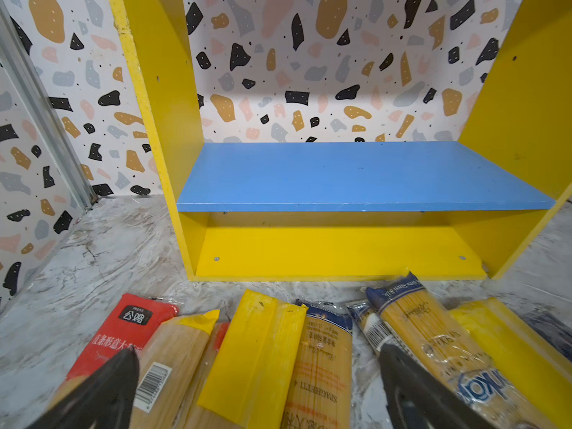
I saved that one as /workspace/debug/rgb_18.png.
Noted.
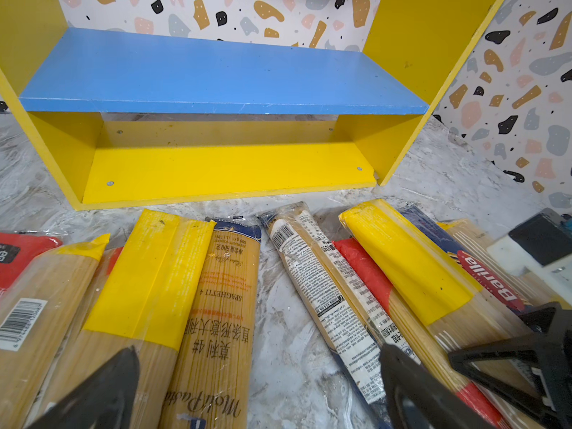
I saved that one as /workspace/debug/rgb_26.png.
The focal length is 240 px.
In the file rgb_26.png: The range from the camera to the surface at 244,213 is 364 mm.
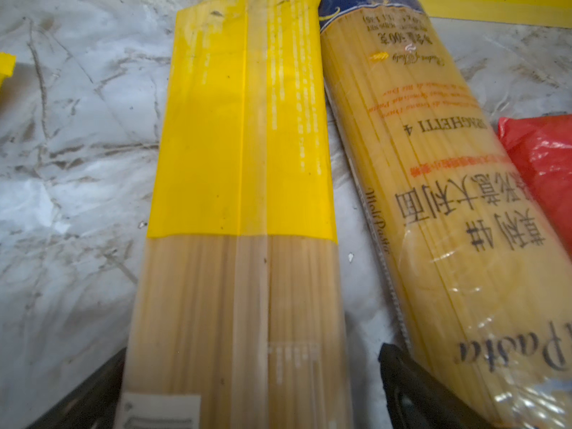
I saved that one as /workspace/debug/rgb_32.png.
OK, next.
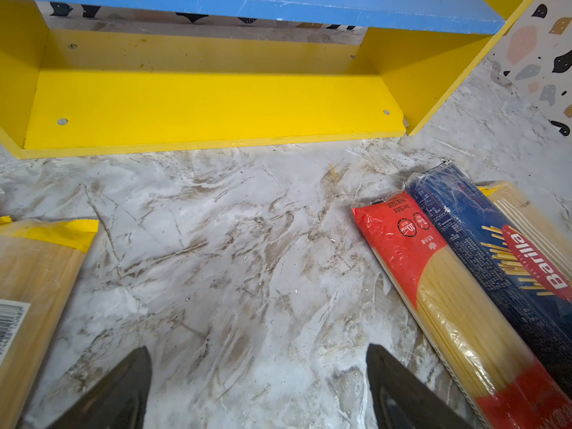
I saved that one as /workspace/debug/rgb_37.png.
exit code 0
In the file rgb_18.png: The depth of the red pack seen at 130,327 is 282 mm.
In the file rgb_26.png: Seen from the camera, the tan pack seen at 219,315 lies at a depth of 233 mm.
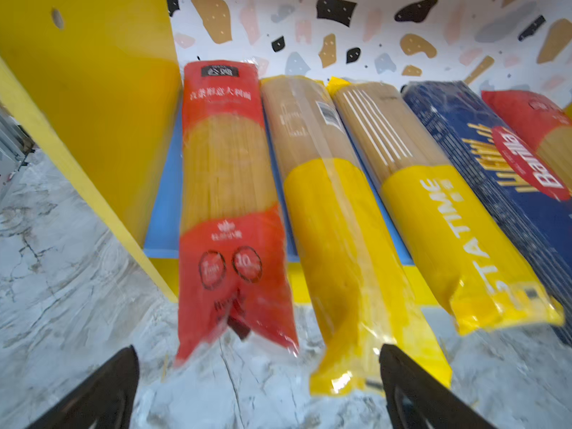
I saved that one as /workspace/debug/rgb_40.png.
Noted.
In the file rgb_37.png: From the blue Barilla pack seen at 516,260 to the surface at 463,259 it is 42 mm.
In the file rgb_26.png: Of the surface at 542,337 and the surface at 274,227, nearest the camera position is the surface at 542,337.
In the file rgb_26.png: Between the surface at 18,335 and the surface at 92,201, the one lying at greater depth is the surface at 92,201.
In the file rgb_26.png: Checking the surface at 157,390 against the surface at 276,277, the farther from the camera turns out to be the surface at 276,277.
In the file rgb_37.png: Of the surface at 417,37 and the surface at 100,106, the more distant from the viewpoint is the surface at 417,37.
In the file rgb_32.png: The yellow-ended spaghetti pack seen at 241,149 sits 100 mm from the camera.
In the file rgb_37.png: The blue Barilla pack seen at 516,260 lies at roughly 275 mm from the camera.
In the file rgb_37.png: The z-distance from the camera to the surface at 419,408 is 66 mm.
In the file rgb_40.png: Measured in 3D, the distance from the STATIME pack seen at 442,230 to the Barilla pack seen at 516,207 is 77 mm.
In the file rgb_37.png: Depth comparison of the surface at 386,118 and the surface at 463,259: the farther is the surface at 386,118.
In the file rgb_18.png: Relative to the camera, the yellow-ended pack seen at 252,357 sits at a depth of 252 mm.
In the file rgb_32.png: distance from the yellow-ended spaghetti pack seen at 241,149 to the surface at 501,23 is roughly 247 mm
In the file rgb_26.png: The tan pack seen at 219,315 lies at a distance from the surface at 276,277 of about 94 mm.
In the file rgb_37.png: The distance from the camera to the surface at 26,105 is 232 mm.
